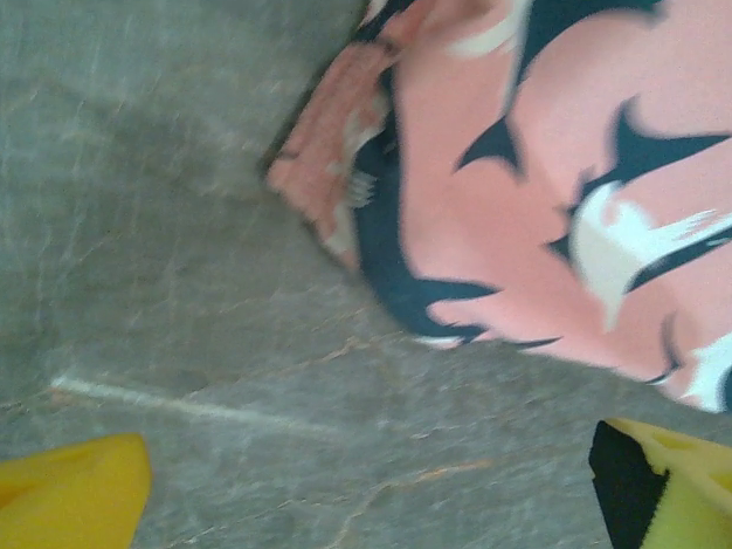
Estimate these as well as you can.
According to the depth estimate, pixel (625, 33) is 16.1 centimeters from the camera.
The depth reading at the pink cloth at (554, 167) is 20.0 centimeters.
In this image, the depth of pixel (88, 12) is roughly 15.0 centimeters.
